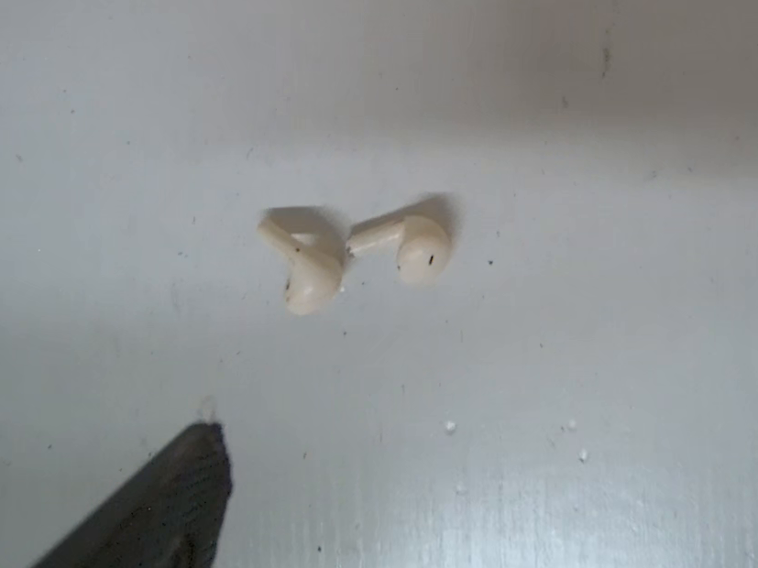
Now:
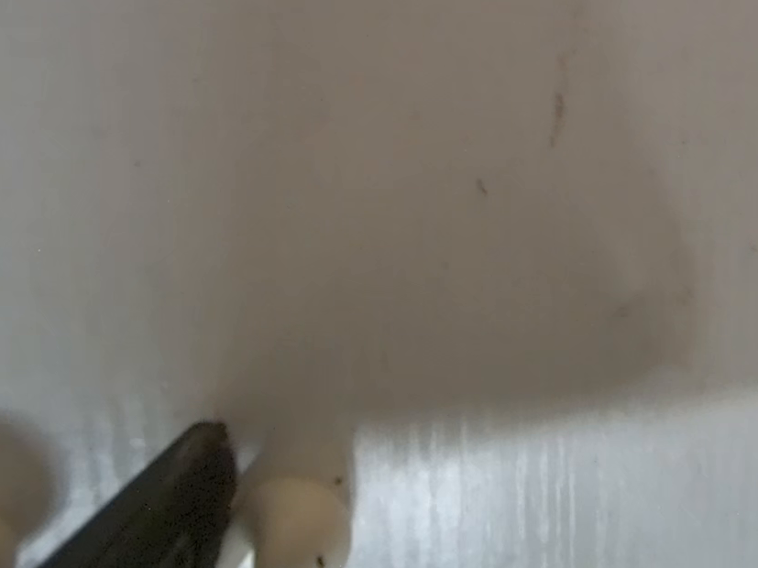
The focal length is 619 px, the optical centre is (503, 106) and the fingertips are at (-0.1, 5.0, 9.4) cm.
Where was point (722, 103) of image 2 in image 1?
[708, 52]
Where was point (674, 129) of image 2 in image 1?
[678, 67]
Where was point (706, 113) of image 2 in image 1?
[698, 58]
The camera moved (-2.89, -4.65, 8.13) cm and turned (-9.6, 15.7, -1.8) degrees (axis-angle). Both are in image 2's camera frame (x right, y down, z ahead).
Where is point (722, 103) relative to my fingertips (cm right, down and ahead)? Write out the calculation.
Match in image 1: (708, 52)
Lens distortion: small
Corrected for the turn = (708, 52) rotated by (9.6, -15.7, 1.8) degrees = (537, -46)
Parallax in x = 537 - 722 = -185 px
Pixels from centre = 537 - 503 = 34 px
Depth = (focal length × move right - pixels from centre × move ahead) / parallax = (619 × (-2.89) - 34 × 8.13) / (-185) = (-1788.91 - 276.42) / (-185) = -2065.33 / (-185) = 11.2 cm
Right of the camera = (x - centre x) × depth / focal length = (722 - 503) × 11.2 / 619 = 4.0 cm
Down from the camera = (y - centre y) × depth / focal length = (103 - 106) × 11.2 / 619 = -0.1 cm
From the fingertips = (right, down, depth) - fingertips = (4.0, -0.1, 11.2) - (-0.1, 5.0, 9.4) = (4.1, -5.1, 1.8) cm
Between the fingers? no
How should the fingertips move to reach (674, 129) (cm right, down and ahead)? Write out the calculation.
Match in image 1: (678, 67)
Lens distortion: small
Corrected for the turn = (678, 67) rotated by (9.6, -15.7, 1.8) degrees = (508, -33)
Parallax in x = 508 - 674 = -166 px
Pixels from centre = 508 - 503 = 5 px
Depth = (focal length × move right - pixels from centre × move ahead) / parallax = (619 × (-2.89) - 5 × 8.13) / (-166) = (-1788.91 - 40.65) / (-166) = -1829.56 / (-166) = 11.0 cm
Right of the camera = (x - centre x) × depth / focal length = (674 - 503) × 11.0 / 619 = 3.0 cm
Down from the camera = (y - centre y) × depth / focal length = (129 - 106) × 11.0 / 619 = 0.4 cm
From the fingertips = (right, down, depth) - fingertips = (3.0, 0.4, 11.0) - (-0.1, 5.0, 9.4) = (3.1, -4.6, 1.6) cm
Between the fingers? no
